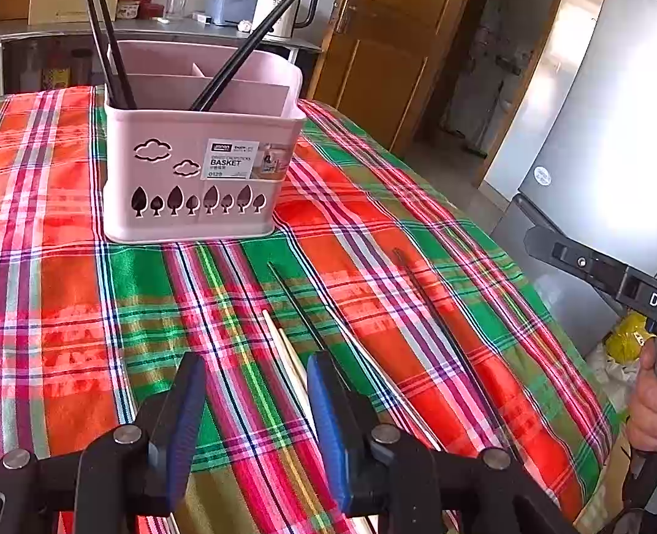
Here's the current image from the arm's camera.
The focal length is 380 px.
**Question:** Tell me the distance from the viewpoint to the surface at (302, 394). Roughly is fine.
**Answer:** Around 22 centimetres

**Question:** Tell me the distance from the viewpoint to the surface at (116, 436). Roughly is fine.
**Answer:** Around 7 centimetres

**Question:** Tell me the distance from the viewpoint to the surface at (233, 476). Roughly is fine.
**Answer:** Around 17 centimetres

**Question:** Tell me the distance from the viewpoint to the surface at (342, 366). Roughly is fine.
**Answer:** Around 25 centimetres

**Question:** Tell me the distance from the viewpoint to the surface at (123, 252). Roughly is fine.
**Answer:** Around 25 centimetres

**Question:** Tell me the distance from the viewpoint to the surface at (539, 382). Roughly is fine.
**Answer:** Around 31 centimetres

